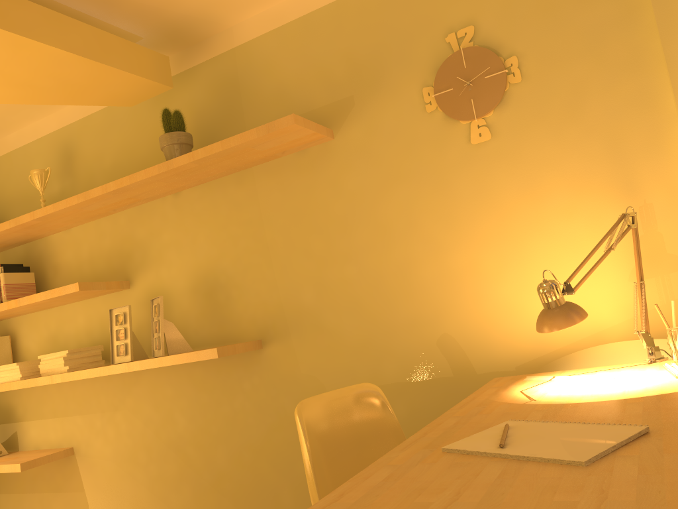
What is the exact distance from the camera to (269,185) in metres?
2.58

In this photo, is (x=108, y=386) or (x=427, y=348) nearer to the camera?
(x=427, y=348)

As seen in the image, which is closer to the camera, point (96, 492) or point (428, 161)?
point (428, 161)

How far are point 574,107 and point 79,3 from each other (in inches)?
75.6

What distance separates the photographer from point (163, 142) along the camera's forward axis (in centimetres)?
254

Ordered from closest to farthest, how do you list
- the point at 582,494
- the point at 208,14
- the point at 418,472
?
the point at 582,494 → the point at 418,472 → the point at 208,14

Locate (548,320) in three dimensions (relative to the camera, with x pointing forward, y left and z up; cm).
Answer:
(155, -55, -17)

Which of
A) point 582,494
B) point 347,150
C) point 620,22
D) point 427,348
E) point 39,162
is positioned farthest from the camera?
point 39,162

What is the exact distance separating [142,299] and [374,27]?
1.70 metres

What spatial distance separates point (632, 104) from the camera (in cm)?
190

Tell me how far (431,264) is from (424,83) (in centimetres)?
69

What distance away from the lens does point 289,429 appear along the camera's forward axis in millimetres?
2506

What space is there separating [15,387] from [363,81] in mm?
2246

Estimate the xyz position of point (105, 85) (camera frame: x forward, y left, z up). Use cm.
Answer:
(251, 100, 72)

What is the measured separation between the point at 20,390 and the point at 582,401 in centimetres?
316

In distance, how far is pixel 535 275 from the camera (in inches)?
80.2

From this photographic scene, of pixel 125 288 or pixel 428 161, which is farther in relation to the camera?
pixel 125 288

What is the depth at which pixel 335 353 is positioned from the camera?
7.89 feet

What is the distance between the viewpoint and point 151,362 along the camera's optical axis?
8.14 feet

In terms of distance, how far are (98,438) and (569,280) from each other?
8.29ft

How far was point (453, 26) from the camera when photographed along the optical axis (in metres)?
2.19

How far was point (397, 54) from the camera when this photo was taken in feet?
7.54

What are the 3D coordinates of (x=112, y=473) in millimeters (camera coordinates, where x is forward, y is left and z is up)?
(3006, 1157, -1120)
